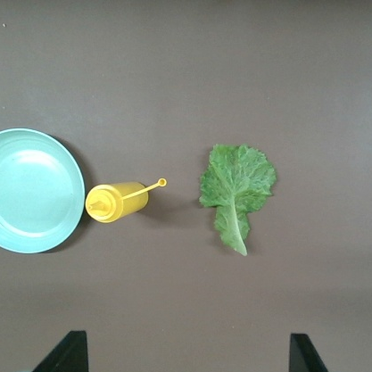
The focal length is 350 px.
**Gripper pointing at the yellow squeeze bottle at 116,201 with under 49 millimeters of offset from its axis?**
no

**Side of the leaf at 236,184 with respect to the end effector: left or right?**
I'd say right.

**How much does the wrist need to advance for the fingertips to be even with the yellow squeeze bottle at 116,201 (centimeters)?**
The yellow squeeze bottle at 116,201 is 26.1 centimeters ahead.

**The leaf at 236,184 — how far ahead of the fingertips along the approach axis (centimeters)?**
I'd say 38.1 centimeters.

